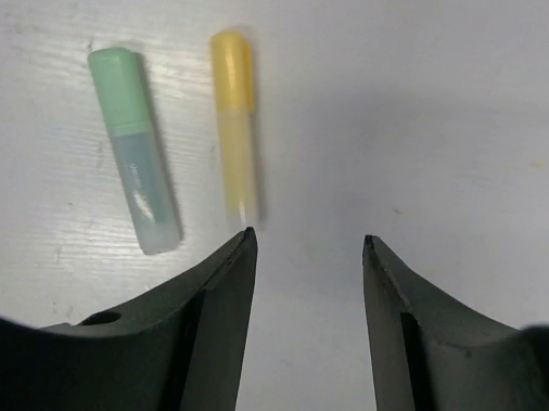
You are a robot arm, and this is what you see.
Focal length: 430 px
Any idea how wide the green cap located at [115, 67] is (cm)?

My estimate is 2.4 centimetres.

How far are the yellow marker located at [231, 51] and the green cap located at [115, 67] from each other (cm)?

Straight line: 6.3 centimetres.

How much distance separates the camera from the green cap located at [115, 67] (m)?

Roughly 0.227 metres from the viewpoint.

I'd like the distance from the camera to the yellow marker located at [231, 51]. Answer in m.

Its depth is about 0.233 metres.

